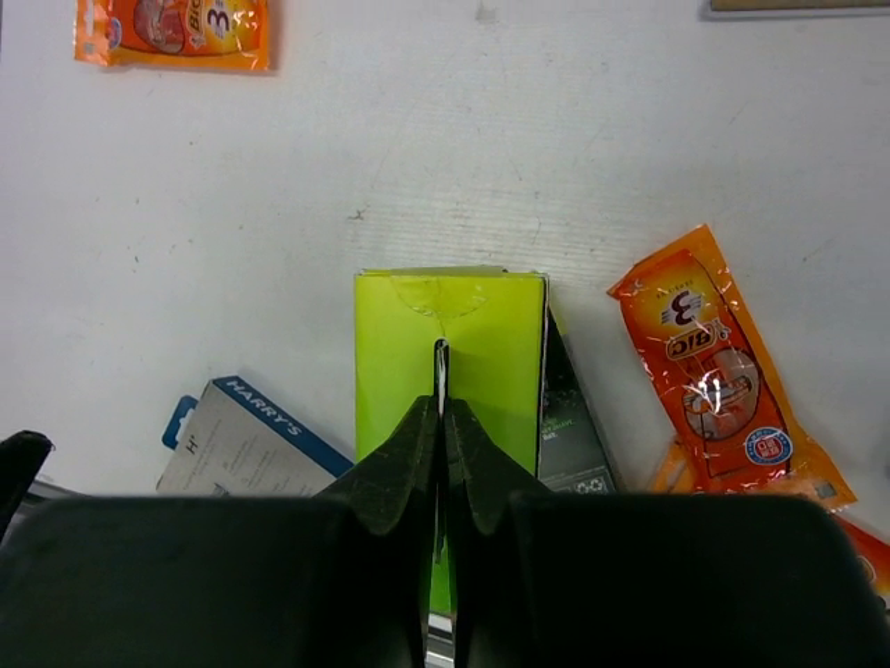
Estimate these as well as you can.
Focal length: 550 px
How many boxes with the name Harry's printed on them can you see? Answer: Just one
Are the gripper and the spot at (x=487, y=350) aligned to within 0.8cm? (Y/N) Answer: N
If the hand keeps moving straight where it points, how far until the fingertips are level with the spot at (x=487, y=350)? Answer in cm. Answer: 0.9
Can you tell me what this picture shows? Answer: A dark gripper reaches over a scuffed white surface holding a bright lime-green box, a Harry's box and several orange BIC packets.
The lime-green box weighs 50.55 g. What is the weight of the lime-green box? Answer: The lime-green box weighs 50.55 g.
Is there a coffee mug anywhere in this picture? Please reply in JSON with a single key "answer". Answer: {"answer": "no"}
